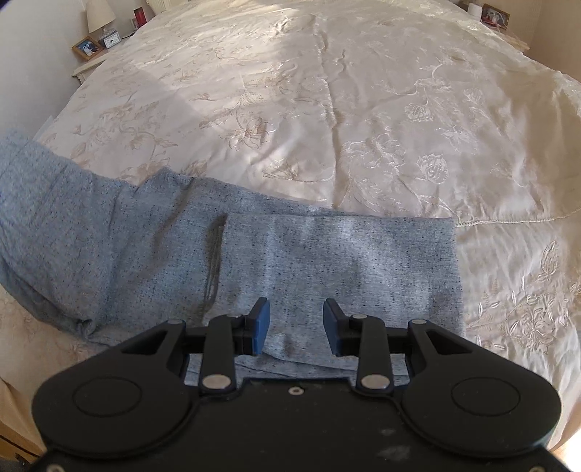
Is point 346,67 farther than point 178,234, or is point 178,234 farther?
point 346,67

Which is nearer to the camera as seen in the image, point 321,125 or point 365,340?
point 365,340

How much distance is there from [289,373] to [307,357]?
0.022 meters

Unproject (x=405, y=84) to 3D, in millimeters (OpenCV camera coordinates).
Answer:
(214, -305, 447)

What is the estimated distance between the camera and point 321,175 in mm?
335

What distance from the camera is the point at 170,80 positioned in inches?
20.43

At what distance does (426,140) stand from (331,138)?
0.498 feet

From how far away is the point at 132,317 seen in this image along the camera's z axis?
25.4 cm

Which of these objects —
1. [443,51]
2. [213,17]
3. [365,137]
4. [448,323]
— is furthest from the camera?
[213,17]

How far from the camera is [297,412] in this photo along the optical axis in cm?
4.7

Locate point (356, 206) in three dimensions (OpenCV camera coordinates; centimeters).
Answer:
(6.9, -3.6, 31.4)

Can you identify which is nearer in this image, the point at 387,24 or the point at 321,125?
the point at 321,125

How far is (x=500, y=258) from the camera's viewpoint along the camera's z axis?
26.6 cm

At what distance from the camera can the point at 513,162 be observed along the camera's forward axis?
342mm

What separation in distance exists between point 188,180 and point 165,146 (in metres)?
0.108

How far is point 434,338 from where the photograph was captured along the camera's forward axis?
0.077m

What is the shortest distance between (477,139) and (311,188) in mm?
317

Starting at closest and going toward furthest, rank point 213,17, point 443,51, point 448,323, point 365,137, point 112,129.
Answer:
1. point 448,323
2. point 365,137
3. point 112,129
4. point 443,51
5. point 213,17

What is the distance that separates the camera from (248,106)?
0.420m

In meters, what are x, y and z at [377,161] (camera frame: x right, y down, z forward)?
(0.107, -0.102, 0.344)

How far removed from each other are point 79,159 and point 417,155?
62.9 cm

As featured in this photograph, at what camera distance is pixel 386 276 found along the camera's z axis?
10.54 inches

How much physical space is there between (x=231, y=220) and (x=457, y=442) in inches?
11.36
